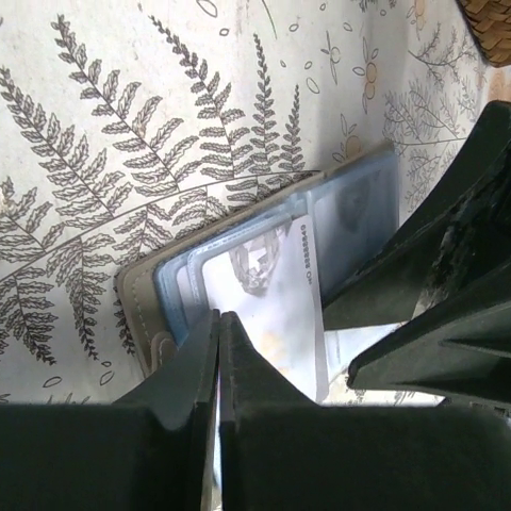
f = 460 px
if the hand moves 0.3 in straight ahead, does it still fall short of the white credit card at [260, 277]
(A) No
(B) Yes
(B) Yes
Please say if the white credit card at [260, 277] is on the left or right of the tool.
(A) left
(B) right
(B) right
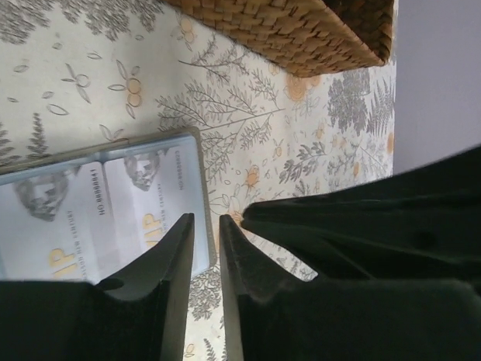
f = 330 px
Please say if the pale credit card at [46, 210] is on the left or right of the tool.
(A) left
(B) right
(A) left
